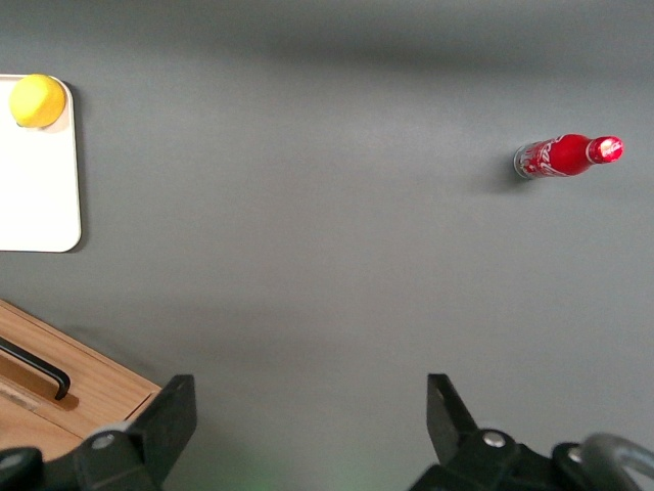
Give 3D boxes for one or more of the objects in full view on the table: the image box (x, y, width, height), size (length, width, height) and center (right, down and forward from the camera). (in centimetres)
- red coca-cola bottle: [514, 134, 109, 45]; [4.5, 4.5, 17.5]; [28.8, -11.2, 49.6] cm

